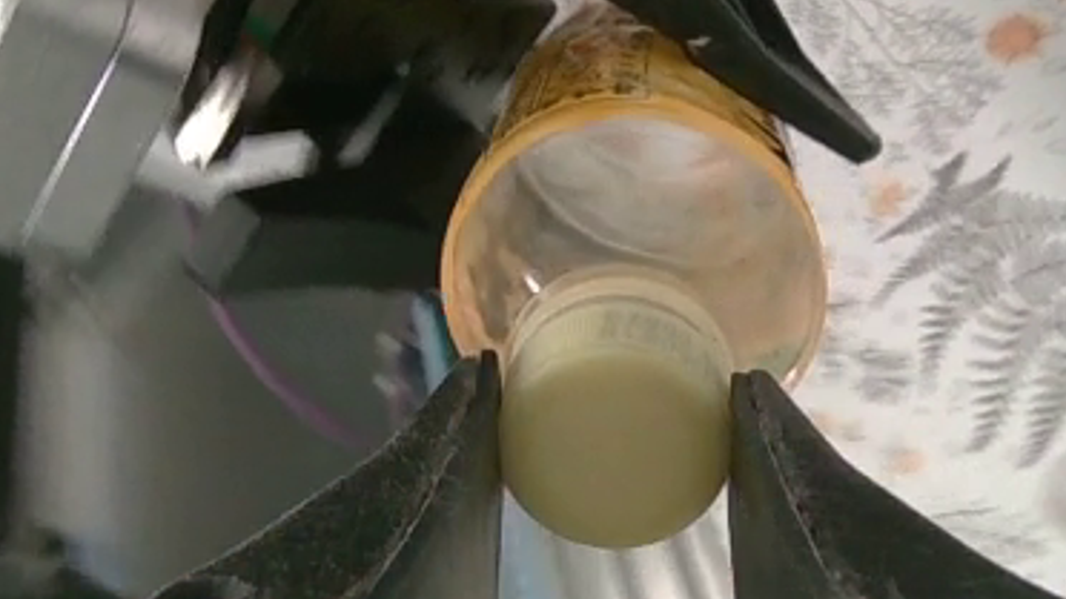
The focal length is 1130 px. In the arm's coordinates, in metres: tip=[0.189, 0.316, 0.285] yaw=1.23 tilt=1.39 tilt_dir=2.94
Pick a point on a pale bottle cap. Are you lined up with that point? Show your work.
Pale bottle cap: at (617, 434)
Spot straight below the gripper: (622, 386)
Offset right in the image ~ 0.019 m
Offset up in the image ~ -0.015 m
Image right, in the arm's axes = (cos(yaw), sin(yaw)) = (cos(1.23), sin(1.23)) = (0.334, 0.942)
Image up, in the arm's axes = (-sin(yaw), cos(yaw)) = (-0.942, 0.334)
Move = offset right * image right + offset up * image up = 0.019 * (0.334, 0.942) + (-0.015) * (-0.942, 0.334) = (0.020, 0.013) m
Goal = tip + move = (0.189, 0.316) + (0.020, 0.013) = (0.209, 0.329) m
Distance to move = sqrt(0.020**2 + 0.013**2) = 0.024 m
Lined up (within 0.02 m)? 0.024 >= 0.02, so no
